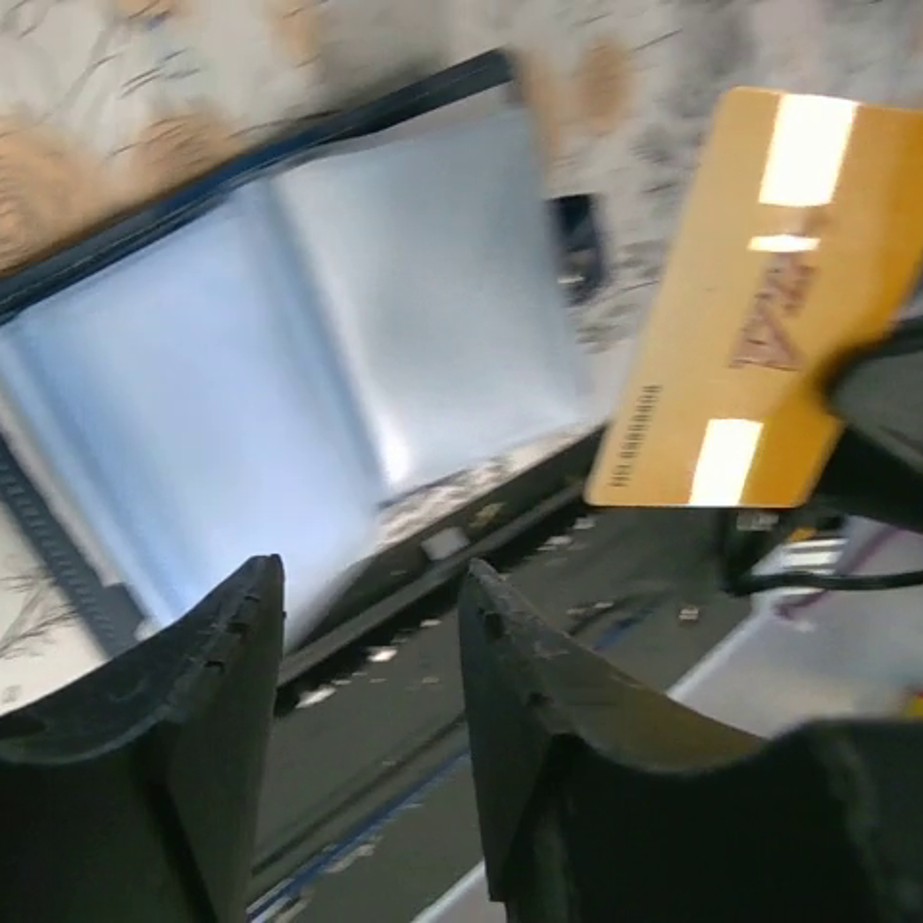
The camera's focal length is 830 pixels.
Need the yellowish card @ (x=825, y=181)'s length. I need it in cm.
Around 8.3 centimeters

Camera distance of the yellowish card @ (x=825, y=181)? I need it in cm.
Around 14.7 centimeters

